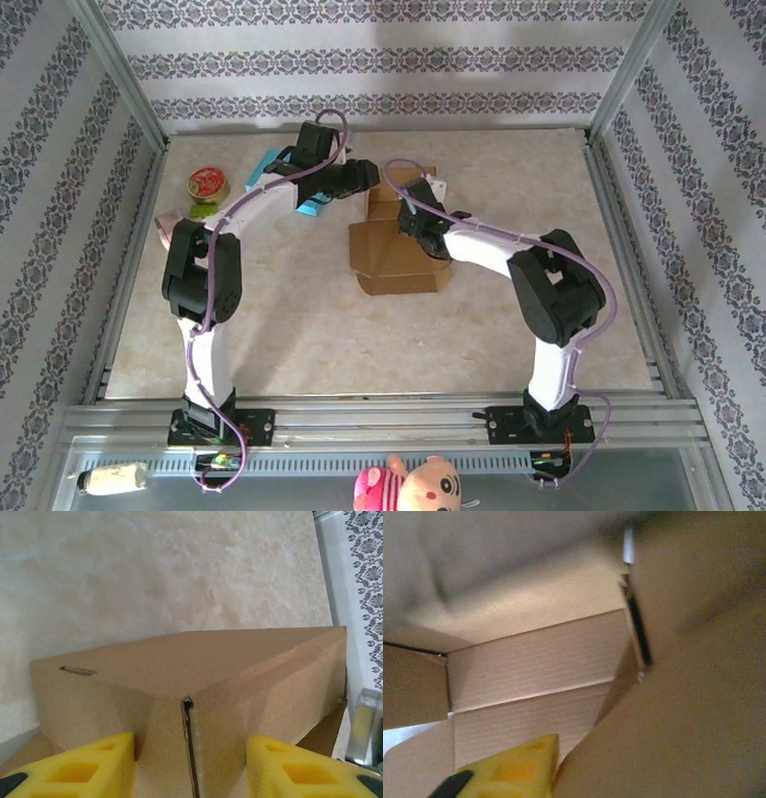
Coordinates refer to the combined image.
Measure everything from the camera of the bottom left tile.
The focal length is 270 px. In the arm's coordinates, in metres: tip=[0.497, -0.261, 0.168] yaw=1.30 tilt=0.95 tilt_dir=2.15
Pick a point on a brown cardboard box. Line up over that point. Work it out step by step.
Brown cardboard box: pixel (199, 668)
Spot straight below the gripper: (190, 747)
Error right in the picture: about 0.007 m
Error up in the picture: about 0.029 m
Picture right, in the arm's axes = (cos(yaw), sin(yaw)) = (cos(1.30), sin(1.30)) = (0.267, 0.964)
Picture up, in the arm's axes = (-sin(yaw), cos(yaw)) = (-0.964, 0.267)
Move = error right * picture right + error up * picture up = 0.007 * (0.267, 0.964) + 0.029 * (-0.964, 0.267) = (-0.026, 0.014) m
Goal = tip + move = (0.497, -0.261) + (-0.026, 0.014) = (0.471, -0.247) m
Length of the move = sqrt((-0.026)^2 + 0.014^2) = 0.030 m
Lined up to begin with (within 0.02 m)? 0.030 >= 0.02, so no
